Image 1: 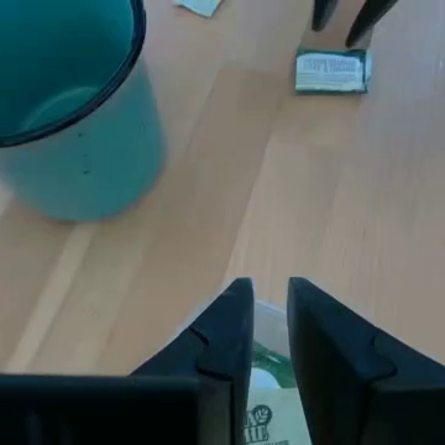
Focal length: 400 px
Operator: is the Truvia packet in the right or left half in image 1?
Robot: Right.
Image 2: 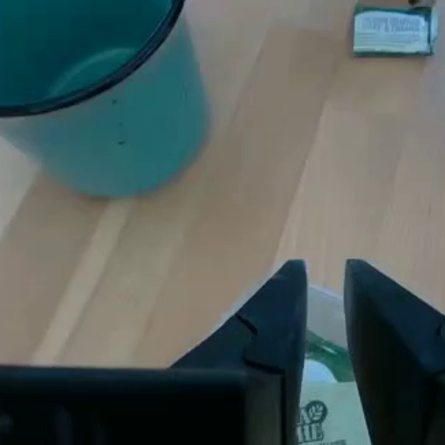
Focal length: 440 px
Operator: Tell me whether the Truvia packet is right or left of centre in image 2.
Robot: Right.
